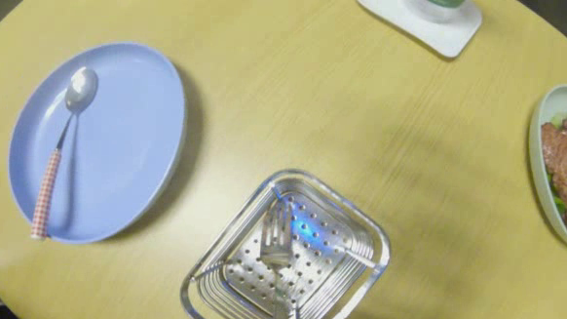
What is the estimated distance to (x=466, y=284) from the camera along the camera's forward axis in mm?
231

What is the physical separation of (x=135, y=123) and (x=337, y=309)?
0.261 metres

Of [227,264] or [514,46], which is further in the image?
[514,46]

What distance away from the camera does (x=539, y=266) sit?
9.01 inches

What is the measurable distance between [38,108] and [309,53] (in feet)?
0.947

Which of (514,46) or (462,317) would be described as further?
(514,46)

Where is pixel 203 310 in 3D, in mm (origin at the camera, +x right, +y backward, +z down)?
(-71, -238, 145)

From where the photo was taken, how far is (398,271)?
0.784 ft

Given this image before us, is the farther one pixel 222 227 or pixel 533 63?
pixel 533 63

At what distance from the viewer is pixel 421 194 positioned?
255mm

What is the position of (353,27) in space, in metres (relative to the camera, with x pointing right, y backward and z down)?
(0.068, -0.301, -0.160)

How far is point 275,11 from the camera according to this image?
1.016 ft

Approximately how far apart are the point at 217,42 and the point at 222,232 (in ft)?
0.700

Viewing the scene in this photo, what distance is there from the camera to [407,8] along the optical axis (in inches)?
11.95

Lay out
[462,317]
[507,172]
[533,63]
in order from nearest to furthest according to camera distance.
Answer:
[462,317]
[507,172]
[533,63]

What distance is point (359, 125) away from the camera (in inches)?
10.73

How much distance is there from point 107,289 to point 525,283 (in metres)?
0.418

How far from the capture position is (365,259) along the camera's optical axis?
239 millimetres

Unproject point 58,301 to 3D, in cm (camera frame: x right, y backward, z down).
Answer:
(-25.2, -25.2, 15.9)

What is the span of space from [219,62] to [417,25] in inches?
8.25

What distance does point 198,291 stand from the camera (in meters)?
0.238

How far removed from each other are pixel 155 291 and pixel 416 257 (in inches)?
9.27

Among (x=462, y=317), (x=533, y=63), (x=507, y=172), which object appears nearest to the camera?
(x=462, y=317)
